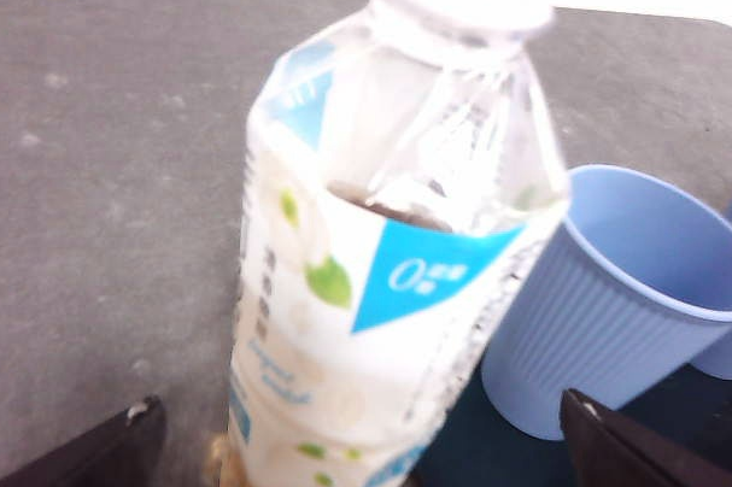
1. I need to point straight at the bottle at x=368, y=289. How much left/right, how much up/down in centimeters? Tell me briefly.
I'd say 0.0 centimetres to the left and 3.5 centimetres up.
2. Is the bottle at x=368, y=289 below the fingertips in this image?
No.
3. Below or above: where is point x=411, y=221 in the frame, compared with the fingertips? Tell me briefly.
Point x=411, y=221 appears above the fingertips in the frame.
